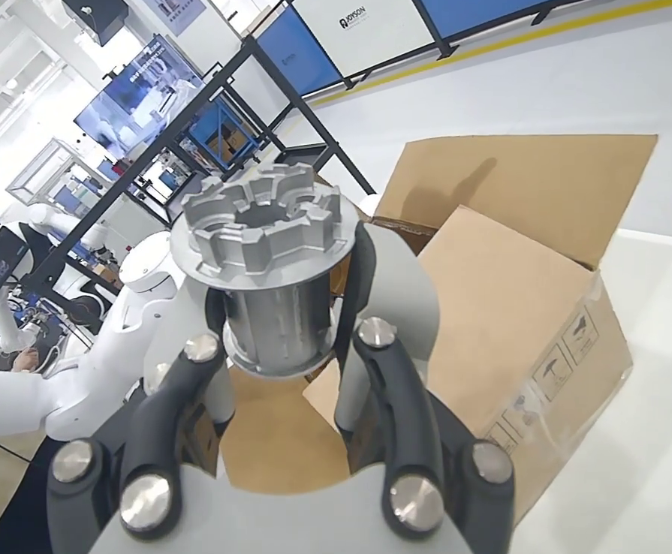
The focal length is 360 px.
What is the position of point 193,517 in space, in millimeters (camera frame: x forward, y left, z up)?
(57, 22, -37)

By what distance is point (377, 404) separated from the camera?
3.20 inches

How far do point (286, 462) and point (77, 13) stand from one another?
13.755ft

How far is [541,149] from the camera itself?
35.8 cm

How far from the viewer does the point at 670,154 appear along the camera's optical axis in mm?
1155

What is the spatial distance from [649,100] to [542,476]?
5.303ft

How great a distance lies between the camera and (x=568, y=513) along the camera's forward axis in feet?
1.162

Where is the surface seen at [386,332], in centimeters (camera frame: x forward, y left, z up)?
(8.8, -1.2, -1.4)

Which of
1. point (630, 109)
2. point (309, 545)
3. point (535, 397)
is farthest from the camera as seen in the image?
point (630, 109)

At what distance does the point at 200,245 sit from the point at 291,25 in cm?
345.5

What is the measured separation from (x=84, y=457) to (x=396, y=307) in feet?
0.241

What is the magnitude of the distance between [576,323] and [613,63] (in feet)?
6.272

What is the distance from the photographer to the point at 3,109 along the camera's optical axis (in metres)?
3.832

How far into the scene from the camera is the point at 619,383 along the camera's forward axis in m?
0.376

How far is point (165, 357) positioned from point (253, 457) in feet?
1.101

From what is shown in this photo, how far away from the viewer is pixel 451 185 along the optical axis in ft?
1.426

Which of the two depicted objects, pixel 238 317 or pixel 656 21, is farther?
pixel 656 21

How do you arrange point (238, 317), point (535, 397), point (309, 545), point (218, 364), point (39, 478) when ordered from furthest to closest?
point (39, 478), point (535, 397), point (238, 317), point (218, 364), point (309, 545)

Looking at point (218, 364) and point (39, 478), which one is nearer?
point (218, 364)

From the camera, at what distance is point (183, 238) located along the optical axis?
0.332 ft

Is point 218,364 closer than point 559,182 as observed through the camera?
Yes

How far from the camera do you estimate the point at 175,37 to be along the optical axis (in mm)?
3016

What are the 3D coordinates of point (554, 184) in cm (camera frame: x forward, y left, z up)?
(33.8, -20.2, 8.2)
